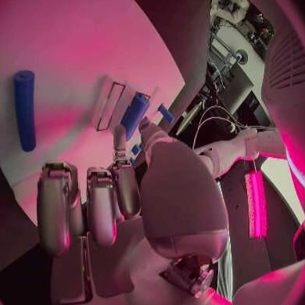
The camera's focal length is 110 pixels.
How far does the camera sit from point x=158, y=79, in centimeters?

About 17.0 cm.

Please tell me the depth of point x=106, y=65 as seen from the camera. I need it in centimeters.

About 8.1 cm.

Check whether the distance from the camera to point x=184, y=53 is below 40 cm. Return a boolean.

True

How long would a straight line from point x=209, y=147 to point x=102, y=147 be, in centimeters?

About 35.3 cm.

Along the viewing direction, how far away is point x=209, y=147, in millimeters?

About 359 mm.

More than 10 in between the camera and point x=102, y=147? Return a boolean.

False

